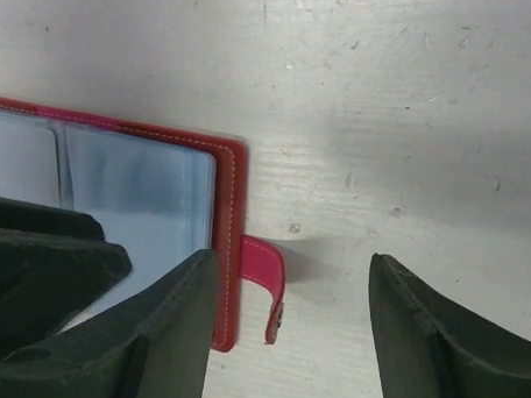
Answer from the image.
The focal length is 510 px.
- Which way, and how far, should the hand shift sideways to be centered on the card holder @ 135,173? Don't use digits.
- Three inches left
- In gripper-forward terms, how far away is the card holder @ 135,173 from the tips? Don't use digits.
- Three inches
